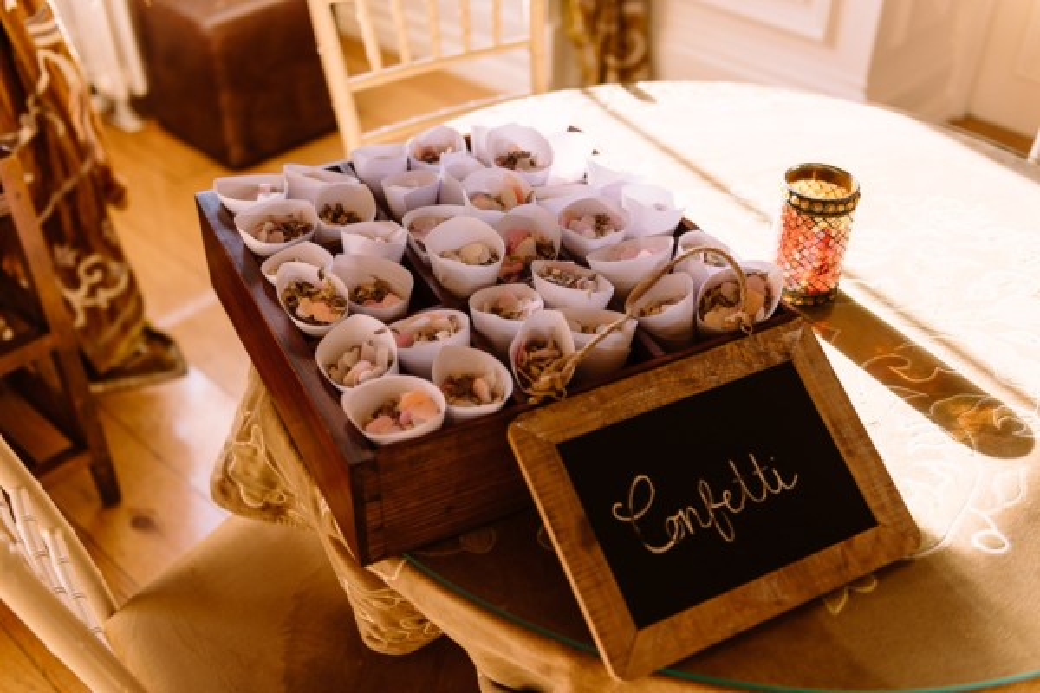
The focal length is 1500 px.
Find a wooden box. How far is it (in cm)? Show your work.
Position in the image: (383, 473)
Edge pixels: (212, 281), (529, 494)
Span in pixels = sqrt((529 - 212)^2 + (494 - 281)^2) = 382 px
Actual span ≈ 24.8 cm
Depth = focal length * actual span / span in pixels = 1500 * 24.8 / 382 = 97.4 cm
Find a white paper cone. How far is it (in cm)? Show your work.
Position in the image: (387, 395)
Edge pixels: (344, 406), (446, 406)
Span in pixels = 446 - 344 = 102 px
Actual span ≈ 6.6 cm
Depth = focal length * actual span / span in pixels = 1500 * 6.6 / 102 = 97.1 cm
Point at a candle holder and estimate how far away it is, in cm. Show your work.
Position in the image: (815, 231)
Edge pixels: (805, 304), (822, 163)
Span in pixels = sqrt((822 - 805)^2 + (304 - 163)^2) = 142 px
Actual span ≈ 11.0 cm
Depth = focal length * actual span / span in pixels = 1500 * 11.0 / 142 = 116.2 cm
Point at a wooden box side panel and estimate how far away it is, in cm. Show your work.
Position in the image: (290, 376)
Edge pixels: (196, 196), (366, 553)
Span in pixels = sqrt((366 - 196)^2 + (553 - 196)^2) = 395 px
Actual span ≈ 27.1 cm
Depth = focal length * actual span / span in pixels = 1500 * 27.1 / 395 = 102.9 cm
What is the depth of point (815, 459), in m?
0.99
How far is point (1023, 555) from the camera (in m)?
0.99
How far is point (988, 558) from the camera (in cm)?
98.9
